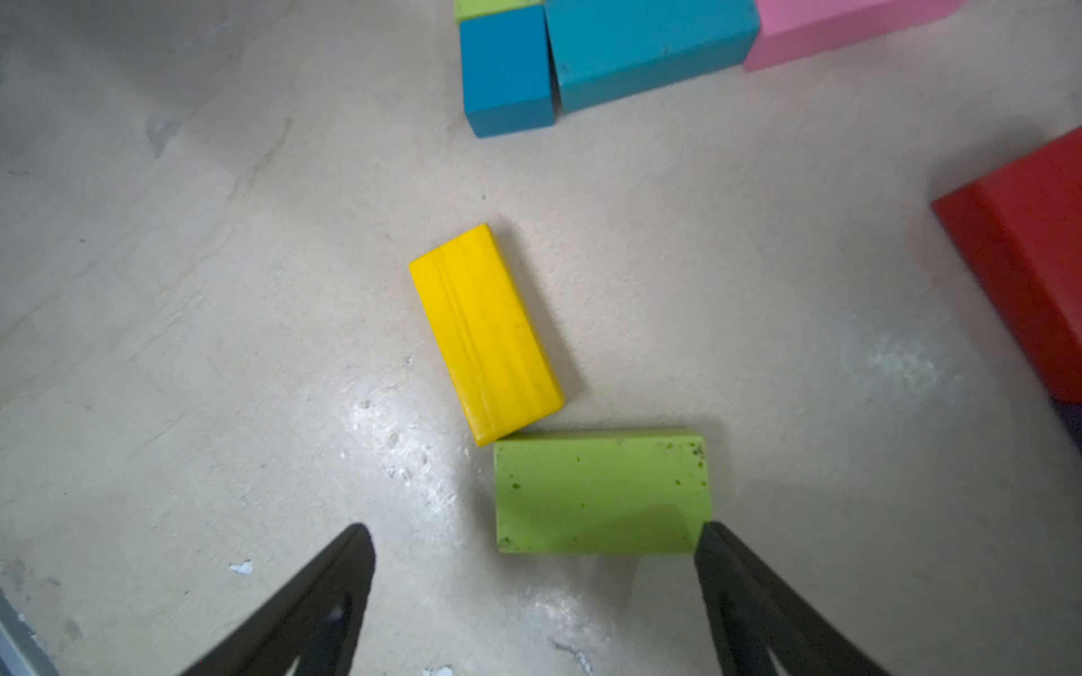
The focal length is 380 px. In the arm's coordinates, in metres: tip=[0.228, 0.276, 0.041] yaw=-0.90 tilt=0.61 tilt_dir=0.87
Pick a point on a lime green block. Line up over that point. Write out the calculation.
Lime green block: pixel (592, 491)
Where the gripper would land: (544, 530)
Error right in the picture ~ 0.014 m
Error up in the picture ~ 0.011 m
Picture right, in the arm's axes = (cos(yaw), sin(yaw)) = (cos(-0.90), sin(-0.90)) = (0.622, -0.783)
Picture up, in the arm's axes = (-sin(yaw), cos(yaw)) = (0.783, 0.622)
Move = error right * picture right + error up * picture up = 0.014 * (0.622, -0.783) + 0.011 * (0.783, 0.622) = (0.017, -0.004) m
Target = tip + move = (0.228, 0.276) + (0.017, -0.004) = (0.245, 0.272) m
Distance to move = sqrt(0.017**2 + (-0.004)**2) = 0.017 m
Lined up before moving (within 0.02 m)? 0.017 < 0.02, so yes
